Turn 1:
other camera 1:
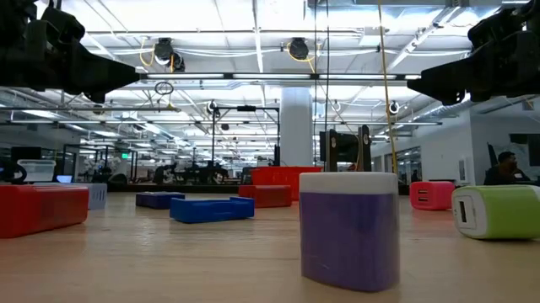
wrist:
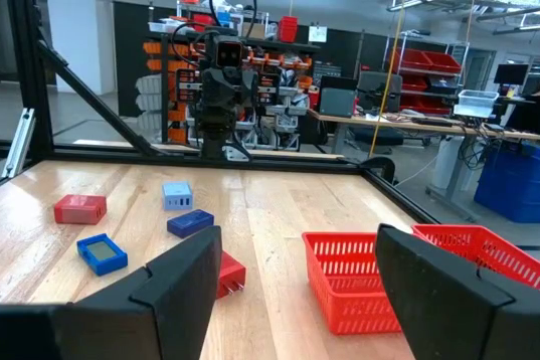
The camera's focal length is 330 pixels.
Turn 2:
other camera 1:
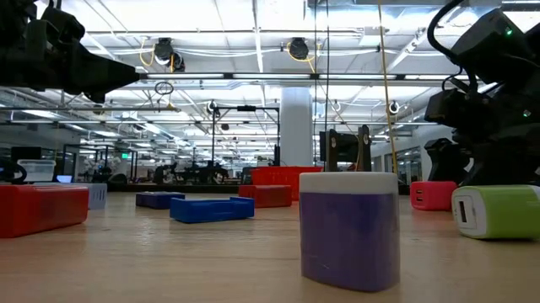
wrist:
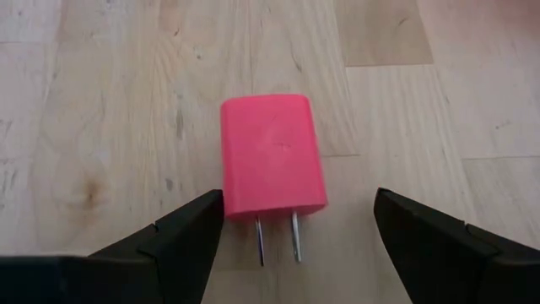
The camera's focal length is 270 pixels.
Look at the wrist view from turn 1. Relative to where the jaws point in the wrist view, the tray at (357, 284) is twenty centimetres down.
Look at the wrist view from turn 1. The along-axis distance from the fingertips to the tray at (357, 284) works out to twenty-three centimetres.
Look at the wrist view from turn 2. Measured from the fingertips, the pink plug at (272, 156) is three centimetres away.
